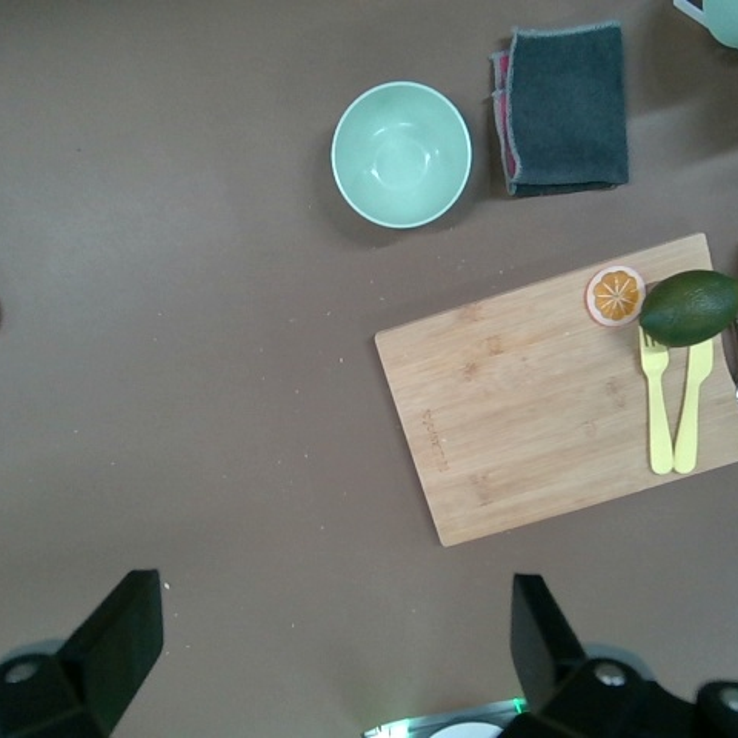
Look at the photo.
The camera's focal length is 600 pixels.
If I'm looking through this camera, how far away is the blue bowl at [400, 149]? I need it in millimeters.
approximately 542 mm
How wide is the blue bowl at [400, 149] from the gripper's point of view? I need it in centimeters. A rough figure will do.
approximately 12 cm
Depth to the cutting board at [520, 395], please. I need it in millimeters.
approximately 593 mm
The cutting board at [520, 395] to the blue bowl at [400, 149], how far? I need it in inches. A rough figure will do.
approximately 10 in
